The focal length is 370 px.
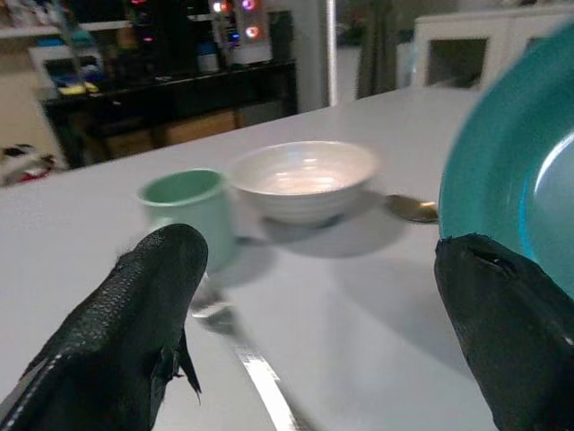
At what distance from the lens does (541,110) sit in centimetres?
20.9

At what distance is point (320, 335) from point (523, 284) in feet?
0.687

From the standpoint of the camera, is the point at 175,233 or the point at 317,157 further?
the point at 317,157

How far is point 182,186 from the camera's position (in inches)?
14.17

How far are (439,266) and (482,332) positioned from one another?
2.4 centimetres

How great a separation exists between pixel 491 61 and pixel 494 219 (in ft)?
3.686

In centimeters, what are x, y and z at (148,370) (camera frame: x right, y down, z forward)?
(-2.6, 2.9, 6.7)

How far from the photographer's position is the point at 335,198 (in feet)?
1.138

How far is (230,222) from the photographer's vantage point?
1.147 ft

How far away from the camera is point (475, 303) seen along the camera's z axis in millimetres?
80

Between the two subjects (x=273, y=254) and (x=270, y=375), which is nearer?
(x=270, y=375)

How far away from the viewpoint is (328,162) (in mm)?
442

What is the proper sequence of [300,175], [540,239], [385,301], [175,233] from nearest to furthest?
[175,233] → [540,239] → [385,301] → [300,175]

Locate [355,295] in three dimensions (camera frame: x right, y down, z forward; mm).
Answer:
(53, 65, 298)

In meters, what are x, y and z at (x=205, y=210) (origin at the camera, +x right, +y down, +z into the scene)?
(-0.073, -0.004, 0.314)

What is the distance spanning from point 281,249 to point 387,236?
108 millimetres

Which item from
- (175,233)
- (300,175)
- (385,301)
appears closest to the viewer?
(175,233)

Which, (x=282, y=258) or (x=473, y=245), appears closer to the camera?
(x=473, y=245)

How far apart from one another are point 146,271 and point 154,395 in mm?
24

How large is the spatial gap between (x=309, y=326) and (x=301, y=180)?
0.698ft

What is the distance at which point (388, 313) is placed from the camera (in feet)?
0.904

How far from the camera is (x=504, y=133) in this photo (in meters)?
0.215

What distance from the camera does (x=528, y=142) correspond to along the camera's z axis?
0.706ft
